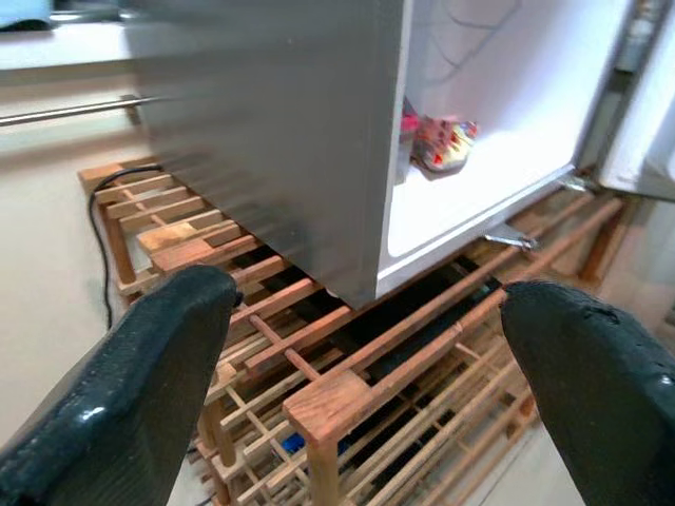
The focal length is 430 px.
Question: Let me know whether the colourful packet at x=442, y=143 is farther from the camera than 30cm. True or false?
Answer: true

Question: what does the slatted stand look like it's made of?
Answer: it looks like it's made of wood.

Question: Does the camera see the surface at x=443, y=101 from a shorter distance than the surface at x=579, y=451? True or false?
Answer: false

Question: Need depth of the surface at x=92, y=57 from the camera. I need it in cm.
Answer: about 51.6cm

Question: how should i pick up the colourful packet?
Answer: pinch it gently

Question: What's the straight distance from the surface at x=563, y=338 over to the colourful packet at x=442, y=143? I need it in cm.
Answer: about 45.2cm

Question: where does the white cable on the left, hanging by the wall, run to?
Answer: the cable there is black, not white, and it runs down from the top of the rack beside the wall.

